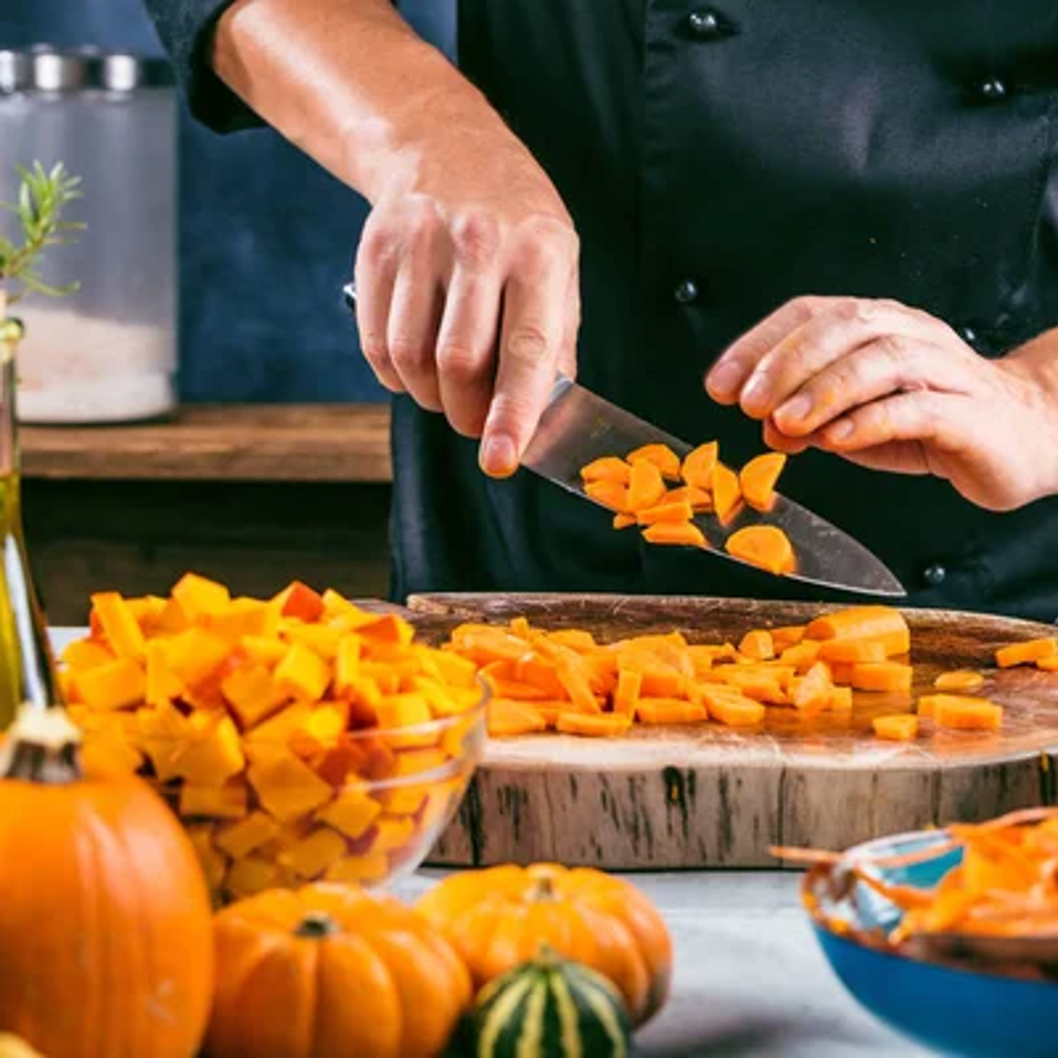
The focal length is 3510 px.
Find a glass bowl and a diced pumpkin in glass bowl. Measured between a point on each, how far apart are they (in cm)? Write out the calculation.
Glass bowl: pixel (334, 808), depth ≈ 149.3 cm
Diced pumpkin in glass bowl: pixel (279, 728), depth ≈ 147.9 cm
Offset in the image plane ≈ 4.1 cm
Depth offset = 149.3 − 147.9 = 1.4 cm
Straight-line distance = √(offset in the image plane² + depth offset²) = √(4.1² + 1.4²) = 4.3 cm
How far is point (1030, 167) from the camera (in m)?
2.26
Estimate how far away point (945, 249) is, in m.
2.27
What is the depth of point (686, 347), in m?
2.31
